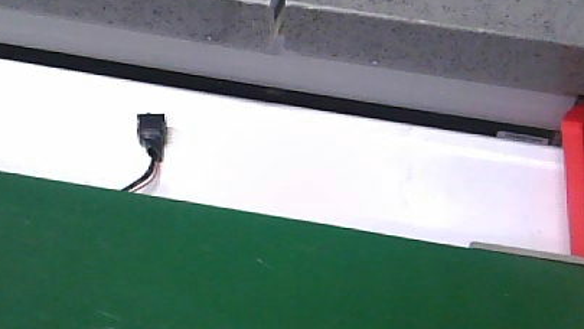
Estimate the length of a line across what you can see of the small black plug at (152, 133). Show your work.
True size ≈ 3.4 cm
Endpoints: (152, 114), (152, 158)
Apparent size = 158 - 114 = 44 px
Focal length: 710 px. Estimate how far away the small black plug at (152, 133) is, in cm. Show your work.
Depth = focal length · true size / apparent size = 710 · 3.4 / 44 = 54.9 cm
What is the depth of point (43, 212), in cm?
39.3
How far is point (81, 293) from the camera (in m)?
0.359
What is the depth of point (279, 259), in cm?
37.7
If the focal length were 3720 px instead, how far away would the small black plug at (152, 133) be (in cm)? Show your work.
Depth = focal length · true size / apparent size = 3720 · 3.4 / 44 = 287.5 cm
